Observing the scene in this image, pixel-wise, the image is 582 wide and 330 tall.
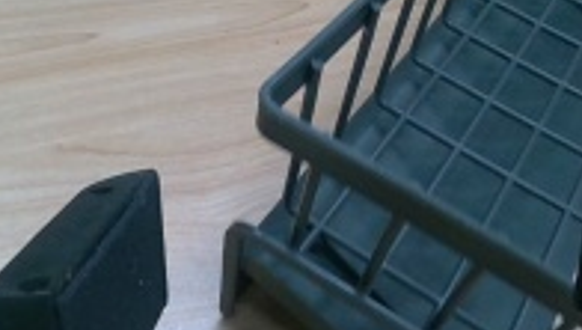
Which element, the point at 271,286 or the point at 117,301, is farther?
the point at 271,286

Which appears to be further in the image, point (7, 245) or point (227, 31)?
point (227, 31)

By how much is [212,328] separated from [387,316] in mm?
62

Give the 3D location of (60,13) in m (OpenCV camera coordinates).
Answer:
(-0.099, -0.065, 0.279)

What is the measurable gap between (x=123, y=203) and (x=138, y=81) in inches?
7.13

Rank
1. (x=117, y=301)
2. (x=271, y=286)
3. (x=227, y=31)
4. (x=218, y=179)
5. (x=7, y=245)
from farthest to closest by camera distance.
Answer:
1. (x=227, y=31)
2. (x=218, y=179)
3. (x=7, y=245)
4. (x=271, y=286)
5. (x=117, y=301)

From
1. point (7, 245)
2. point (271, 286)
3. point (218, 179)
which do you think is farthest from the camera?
point (218, 179)

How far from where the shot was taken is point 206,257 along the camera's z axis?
0.719 ft

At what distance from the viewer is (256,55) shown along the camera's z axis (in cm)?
28.2

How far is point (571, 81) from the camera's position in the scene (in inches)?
10.77

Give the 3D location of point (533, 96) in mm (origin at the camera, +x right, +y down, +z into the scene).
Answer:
(101, -28, 265)

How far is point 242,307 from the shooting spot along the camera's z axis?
0.21m

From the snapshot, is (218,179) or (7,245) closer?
(7,245)

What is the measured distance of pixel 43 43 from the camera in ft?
0.88

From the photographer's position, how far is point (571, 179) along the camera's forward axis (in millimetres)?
242

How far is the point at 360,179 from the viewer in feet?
0.47

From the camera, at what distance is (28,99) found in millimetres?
249

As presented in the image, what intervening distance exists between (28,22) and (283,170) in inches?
5.00

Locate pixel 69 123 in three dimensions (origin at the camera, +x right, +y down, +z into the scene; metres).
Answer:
(-0.083, -0.016, 0.245)

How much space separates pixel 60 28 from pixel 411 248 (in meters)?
0.17

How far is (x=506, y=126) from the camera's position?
253 millimetres

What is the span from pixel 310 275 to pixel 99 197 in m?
0.09

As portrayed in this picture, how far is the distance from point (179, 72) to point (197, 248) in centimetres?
8.3
